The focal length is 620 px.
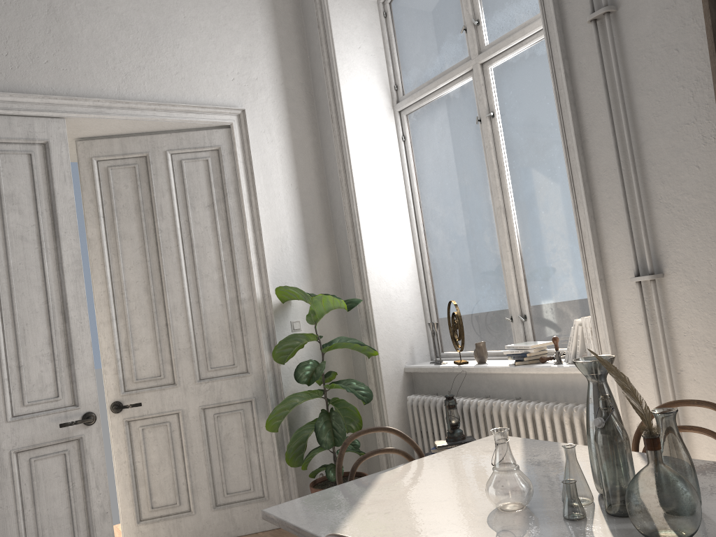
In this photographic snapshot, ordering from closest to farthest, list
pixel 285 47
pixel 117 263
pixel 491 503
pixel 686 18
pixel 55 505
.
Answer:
pixel 491 503, pixel 686 18, pixel 55 505, pixel 117 263, pixel 285 47

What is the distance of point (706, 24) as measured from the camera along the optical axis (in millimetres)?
2267

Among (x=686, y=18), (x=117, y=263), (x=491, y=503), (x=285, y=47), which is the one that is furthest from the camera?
(x=285, y=47)

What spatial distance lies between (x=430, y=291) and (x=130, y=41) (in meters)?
2.68

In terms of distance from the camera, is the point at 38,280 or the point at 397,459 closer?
the point at 38,280

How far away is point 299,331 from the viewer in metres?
4.47

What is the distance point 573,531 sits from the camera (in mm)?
1523

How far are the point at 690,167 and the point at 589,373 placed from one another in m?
1.21

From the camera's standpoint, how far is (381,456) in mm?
4399

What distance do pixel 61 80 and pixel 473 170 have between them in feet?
8.74

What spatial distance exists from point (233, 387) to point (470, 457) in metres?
2.29

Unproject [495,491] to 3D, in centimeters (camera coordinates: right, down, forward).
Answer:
(38, 60, 171)

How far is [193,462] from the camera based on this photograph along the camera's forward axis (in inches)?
164

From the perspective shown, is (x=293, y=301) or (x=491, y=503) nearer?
(x=491, y=503)

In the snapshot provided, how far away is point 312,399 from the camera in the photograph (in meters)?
4.46

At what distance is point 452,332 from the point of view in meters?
4.23

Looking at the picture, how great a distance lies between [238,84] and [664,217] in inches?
121

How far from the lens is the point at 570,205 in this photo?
354cm

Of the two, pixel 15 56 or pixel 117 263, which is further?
pixel 117 263

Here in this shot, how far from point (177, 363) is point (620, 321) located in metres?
2.82

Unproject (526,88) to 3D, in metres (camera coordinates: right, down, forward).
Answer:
(1.01, -1.12, 3.73)

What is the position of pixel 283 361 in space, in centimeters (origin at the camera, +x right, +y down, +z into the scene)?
(-51, 60, 423)

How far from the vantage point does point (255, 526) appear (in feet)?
13.8
